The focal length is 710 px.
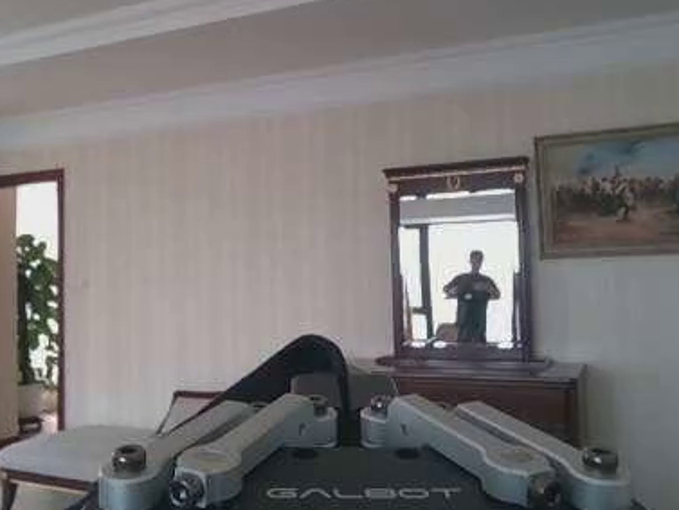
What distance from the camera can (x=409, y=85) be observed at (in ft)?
12.360

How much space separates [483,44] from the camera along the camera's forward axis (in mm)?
3562

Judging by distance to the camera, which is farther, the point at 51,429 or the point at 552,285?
the point at 51,429

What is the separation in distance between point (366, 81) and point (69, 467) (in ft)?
8.575

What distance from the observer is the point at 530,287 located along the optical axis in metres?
3.513

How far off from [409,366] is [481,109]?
4.461 ft

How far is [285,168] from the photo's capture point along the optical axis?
404.7cm

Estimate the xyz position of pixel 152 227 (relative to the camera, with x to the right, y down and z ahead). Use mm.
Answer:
(-1181, -173, 4395)

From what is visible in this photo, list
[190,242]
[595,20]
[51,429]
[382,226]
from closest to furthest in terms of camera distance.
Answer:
[595,20] < [382,226] < [190,242] < [51,429]

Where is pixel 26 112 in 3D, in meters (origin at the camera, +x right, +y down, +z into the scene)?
(-2.145, -0.976, 4.677)

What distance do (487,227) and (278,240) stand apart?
119.6cm

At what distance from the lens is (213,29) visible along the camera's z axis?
3.227 metres

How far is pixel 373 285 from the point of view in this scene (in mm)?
3838

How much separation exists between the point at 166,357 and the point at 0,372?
1.770m

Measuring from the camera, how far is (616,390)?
3384mm

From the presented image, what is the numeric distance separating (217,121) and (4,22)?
1.311m

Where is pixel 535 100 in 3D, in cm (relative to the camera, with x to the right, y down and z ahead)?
(97.8, -77.6, 353.0)

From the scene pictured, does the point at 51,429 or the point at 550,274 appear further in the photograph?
the point at 51,429

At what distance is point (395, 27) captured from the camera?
3297 mm

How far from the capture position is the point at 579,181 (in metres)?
3.444

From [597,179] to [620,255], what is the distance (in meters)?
0.375

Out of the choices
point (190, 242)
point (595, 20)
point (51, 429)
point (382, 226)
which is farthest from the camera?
point (51, 429)
